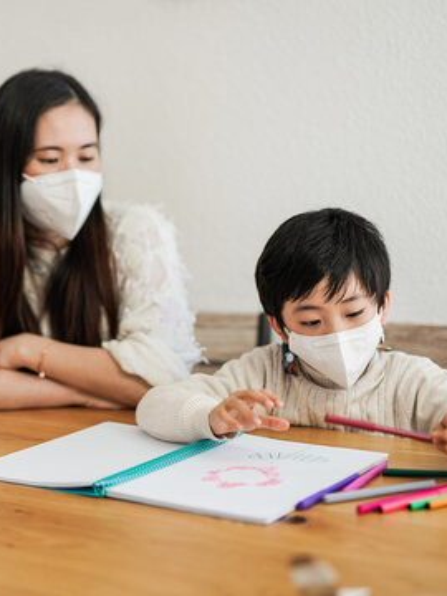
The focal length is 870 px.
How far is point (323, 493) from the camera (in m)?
0.89
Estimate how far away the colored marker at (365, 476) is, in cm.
94.8
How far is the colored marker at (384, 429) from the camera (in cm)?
102.7
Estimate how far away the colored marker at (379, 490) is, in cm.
88.7
